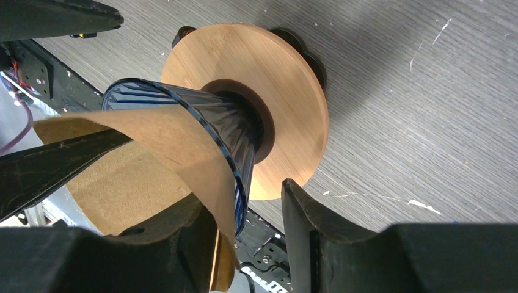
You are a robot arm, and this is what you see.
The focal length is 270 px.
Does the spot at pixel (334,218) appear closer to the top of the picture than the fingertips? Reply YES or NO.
NO
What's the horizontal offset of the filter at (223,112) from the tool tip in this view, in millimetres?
12 mm left
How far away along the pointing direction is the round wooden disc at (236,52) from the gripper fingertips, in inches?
2.1 in
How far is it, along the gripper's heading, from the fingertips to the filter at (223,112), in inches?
0.5 in
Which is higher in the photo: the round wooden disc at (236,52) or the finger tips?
the round wooden disc at (236,52)
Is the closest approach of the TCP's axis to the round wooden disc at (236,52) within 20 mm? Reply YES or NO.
NO
